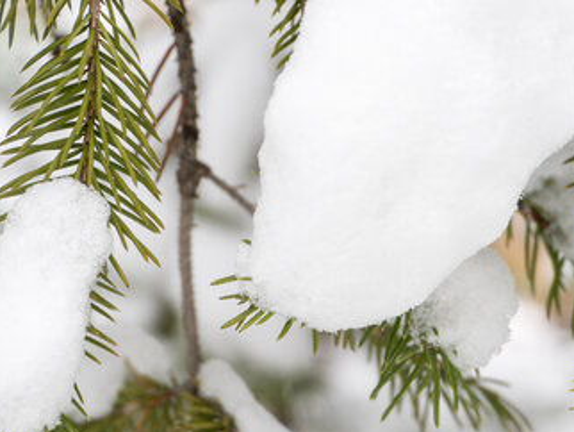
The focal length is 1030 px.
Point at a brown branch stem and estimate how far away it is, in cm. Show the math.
Location: (227, 188)
Endpoints: (200, 165), (255, 211)
Span in the image = sqrt((255 - 200)^2 + (211 - 165)^2) = 72 px
Real span ≈ 3.3 cm
Depth = focal length * real span / span in the image = 1030 * 3.3 / 72 = 47.2 cm
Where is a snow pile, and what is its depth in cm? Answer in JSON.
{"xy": [32, 313], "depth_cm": 34.9}
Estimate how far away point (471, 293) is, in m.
0.420
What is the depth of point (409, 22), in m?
0.345
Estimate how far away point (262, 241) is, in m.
0.348
